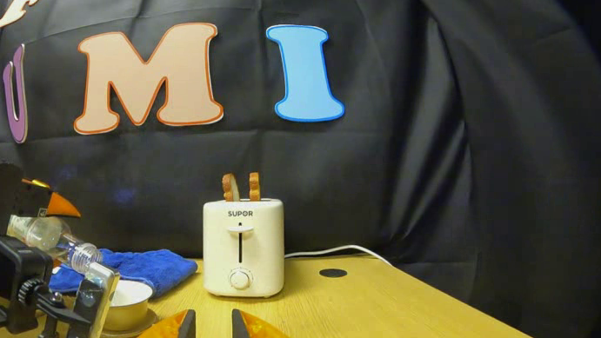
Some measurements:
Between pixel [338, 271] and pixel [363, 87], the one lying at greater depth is pixel [363, 87].
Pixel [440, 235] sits 68.0 cm from the camera.
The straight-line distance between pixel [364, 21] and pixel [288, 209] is 65.7 cm.
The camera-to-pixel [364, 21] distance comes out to 71.3 cm.
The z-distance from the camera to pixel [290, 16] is 67.4 cm.
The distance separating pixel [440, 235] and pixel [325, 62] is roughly 59.1 cm.
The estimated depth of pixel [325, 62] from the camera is 67.2 cm.
